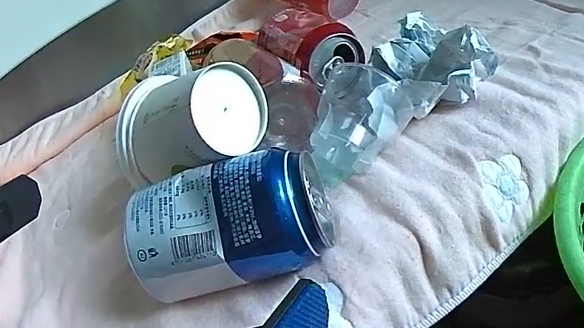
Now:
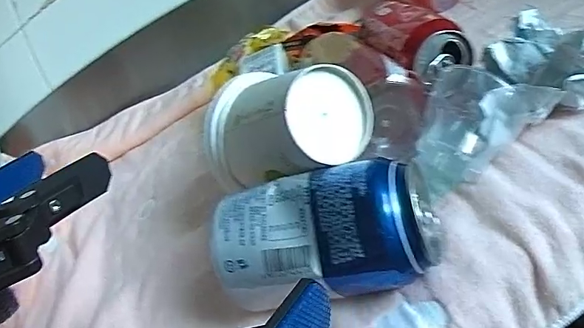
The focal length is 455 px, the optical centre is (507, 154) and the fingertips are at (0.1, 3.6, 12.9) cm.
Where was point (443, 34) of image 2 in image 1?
[336, 37]
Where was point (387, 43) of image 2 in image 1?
[284, 48]
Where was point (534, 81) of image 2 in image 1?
[418, 77]
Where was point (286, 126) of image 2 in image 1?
[191, 119]
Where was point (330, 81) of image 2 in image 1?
[230, 78]
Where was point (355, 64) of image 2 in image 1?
[254, 66]
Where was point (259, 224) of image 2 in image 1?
[167, 213]
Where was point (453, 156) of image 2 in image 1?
[344, 148]
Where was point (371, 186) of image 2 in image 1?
[267, 173]
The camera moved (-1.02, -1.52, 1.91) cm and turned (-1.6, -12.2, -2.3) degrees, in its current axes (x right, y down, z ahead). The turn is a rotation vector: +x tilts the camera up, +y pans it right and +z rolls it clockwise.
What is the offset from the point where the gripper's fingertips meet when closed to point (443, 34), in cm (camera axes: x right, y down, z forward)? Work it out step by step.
Match in image 1: (336, 37)
Lens distortion: too large to triangulate
Depth by eye ~ 33.2 cm
Right of the camera ~ -4.8 cm
Down from the camera ~ -9.0 cm
From the fingertips = (right, down, depth) - fingertips = (-4.8, -9.0, 33.2) - (0.1, 3.6, 12.9) = (-4.9, -12.6, 20.3) cm
Would closing now pinch that exact spot? no
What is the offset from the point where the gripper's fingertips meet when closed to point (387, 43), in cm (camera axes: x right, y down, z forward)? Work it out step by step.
Match in image 1: (284, 48)
Lens distortion: too large to triangulate
Depth by eye ~ 34.1 cm
Right of the camera ~ -9.4 cm
Down from the camera ~ -8.7 cm
From the fingertips = (right, down, depth) - fingertips = (-9.4, -8.7, 34.1) - (0.1, 3.6, 12.9) = (-9.5, -12.3, 21.2) cm
Would closing now pinch that exact spot? no
